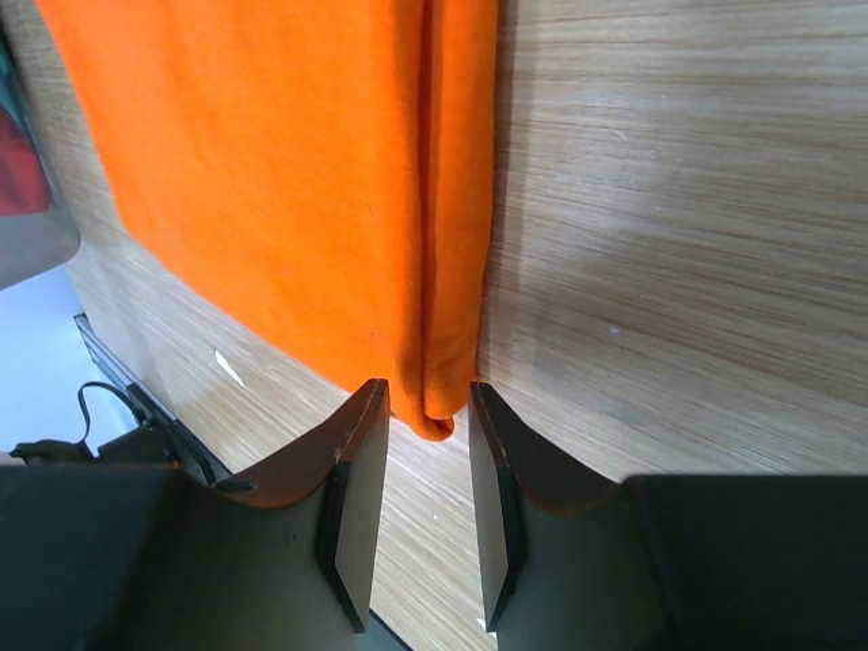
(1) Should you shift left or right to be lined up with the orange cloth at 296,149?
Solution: left
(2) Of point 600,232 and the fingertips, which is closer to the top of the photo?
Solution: point 600,232
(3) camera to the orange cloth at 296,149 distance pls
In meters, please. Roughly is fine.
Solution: 0.16 metres
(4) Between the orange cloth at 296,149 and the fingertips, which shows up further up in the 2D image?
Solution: the orange cloth at 296,149
